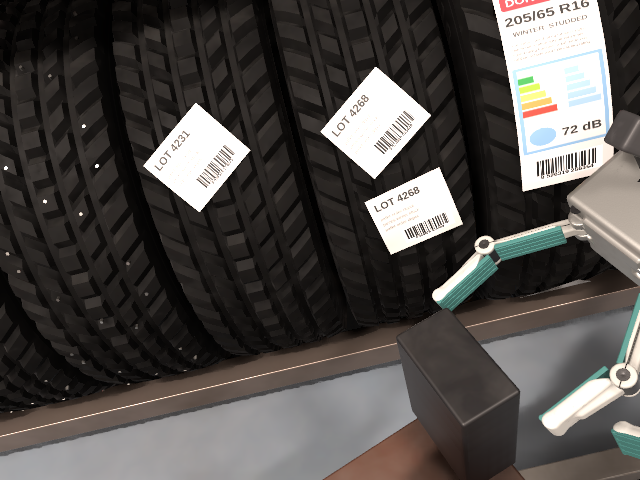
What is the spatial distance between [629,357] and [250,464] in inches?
29.41

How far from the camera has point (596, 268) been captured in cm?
80.9

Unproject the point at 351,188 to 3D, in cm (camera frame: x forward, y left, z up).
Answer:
(68.1, -3.6, 5.9)

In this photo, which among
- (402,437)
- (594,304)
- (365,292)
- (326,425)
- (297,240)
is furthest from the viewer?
(326,425)

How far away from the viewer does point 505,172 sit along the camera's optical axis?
2.130 feet

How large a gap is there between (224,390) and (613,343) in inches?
26.01

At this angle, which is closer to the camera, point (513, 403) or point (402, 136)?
point (513, 403)

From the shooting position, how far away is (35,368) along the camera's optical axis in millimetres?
791

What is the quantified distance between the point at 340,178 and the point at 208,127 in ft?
0.518

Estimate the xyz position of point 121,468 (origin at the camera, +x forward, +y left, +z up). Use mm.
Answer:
(1050, 351, -404)

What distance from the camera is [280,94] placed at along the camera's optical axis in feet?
2.277

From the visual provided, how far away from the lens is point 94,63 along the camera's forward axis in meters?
0.695

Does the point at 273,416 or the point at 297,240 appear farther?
the point at 273,416

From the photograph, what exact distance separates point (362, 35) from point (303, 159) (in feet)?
1.714

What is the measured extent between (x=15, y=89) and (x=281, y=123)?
0.313 m

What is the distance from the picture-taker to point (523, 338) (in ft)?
3.445

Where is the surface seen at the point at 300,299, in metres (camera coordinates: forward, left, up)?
(0.768, 0.025, -0.077)

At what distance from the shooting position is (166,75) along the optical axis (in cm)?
67.3

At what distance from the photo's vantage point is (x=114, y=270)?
0.705m

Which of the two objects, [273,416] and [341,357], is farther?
[273,416]

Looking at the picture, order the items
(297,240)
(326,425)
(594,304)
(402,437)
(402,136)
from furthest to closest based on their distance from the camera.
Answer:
(326,425)
(594,304)
(297,240)
(402,136)
(402,437)

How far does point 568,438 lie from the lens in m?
0.921

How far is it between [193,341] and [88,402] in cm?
31.5
